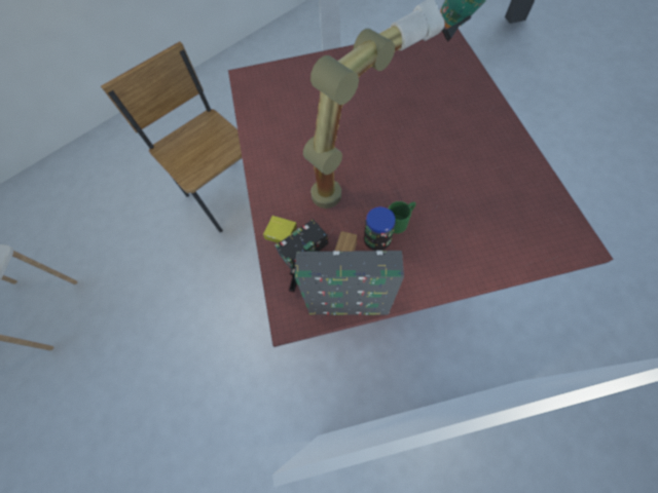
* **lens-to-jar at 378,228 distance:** 899 mm.
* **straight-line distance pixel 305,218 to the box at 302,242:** 137 mm.
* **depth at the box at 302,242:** 957 mm.
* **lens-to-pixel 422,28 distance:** 867 mm.
